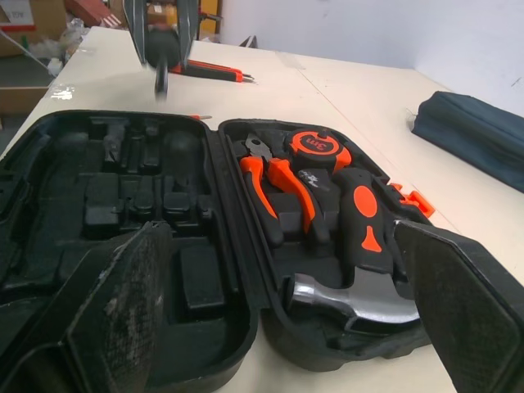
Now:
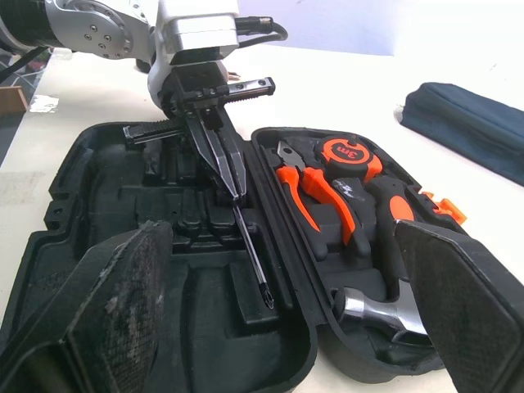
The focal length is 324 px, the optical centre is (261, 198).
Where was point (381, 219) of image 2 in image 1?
[344, 208]
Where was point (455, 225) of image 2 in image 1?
[420, 216]
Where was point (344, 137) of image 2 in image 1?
[314, 130]
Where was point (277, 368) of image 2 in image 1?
[217, 353]
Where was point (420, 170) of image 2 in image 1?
[394, 166]
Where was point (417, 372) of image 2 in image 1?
[362, 357]
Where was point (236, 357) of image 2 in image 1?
[173, 342]
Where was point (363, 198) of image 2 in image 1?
[328, 188]
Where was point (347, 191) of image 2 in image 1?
[312, 181]
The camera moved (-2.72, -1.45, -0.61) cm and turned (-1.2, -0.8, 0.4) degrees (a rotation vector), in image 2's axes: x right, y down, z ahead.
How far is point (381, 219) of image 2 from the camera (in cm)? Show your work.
Match in image 1: (344, 208)
Lens distortion: small
Corrected for the turn = (344, 208) rotated by (1.2, 0.8, -0.4) degrees = (349, 201)
Shift in x = 349 - 381 = -32 px
Pixels from centre = 349 - 261 = 88 px
Depth = (focal length · move right - pixels from centre · move ahead) / shift = (324 · (-2.72) - 88 · (-0.61)) / (-32) = (-881.28 - (-53.68)) / (-32) = -827.6 / (-32) = 25.9 cm
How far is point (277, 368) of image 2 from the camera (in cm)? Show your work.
Match in image 1: (217, 353)
Lens distortion: small
Corrected for the turn = (217, 353) rotated by (1.2, 0.8, -0.4) degrees = (223, 345)
Shift in x = 223 - 277 = -54 px
Pixels from centre = 223 - 261 = -38 px
Depth = (focal length · move right - pixels from centre · move ahead) / shift = (324 · (-2.72) - (-38) · (-0.61)) / (-54) = (-881.28 - 23.18) / (-54) = -904.46 / (-54) = 16.7 cm
